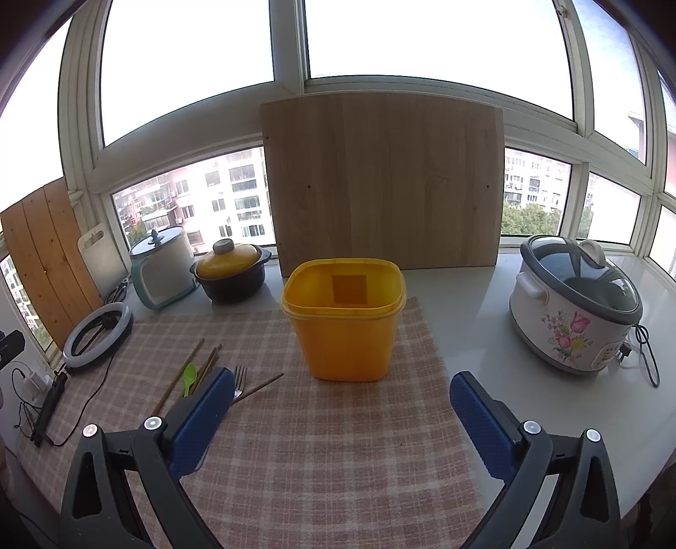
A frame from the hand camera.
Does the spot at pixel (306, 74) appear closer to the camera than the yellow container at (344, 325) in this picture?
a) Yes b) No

b

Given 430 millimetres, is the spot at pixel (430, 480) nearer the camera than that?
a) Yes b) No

a

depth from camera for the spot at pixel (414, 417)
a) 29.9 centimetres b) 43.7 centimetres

a

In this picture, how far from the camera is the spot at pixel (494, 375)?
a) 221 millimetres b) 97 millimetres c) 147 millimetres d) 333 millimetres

d

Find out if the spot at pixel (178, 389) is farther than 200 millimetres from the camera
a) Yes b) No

a

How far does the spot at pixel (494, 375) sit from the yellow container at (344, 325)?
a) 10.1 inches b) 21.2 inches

a

